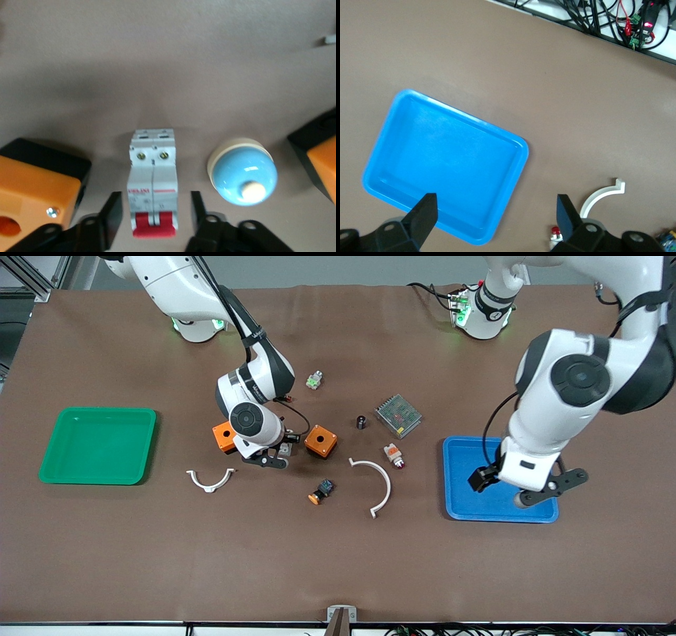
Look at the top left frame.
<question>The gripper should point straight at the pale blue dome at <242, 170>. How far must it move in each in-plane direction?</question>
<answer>0.07m to the right; 0.02m up</answer>
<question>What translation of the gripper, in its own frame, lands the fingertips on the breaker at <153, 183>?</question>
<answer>0.00m to the left; 0.02m up; 0.01m back</answer>
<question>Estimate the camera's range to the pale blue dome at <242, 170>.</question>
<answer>approximately 0.17m</answer>
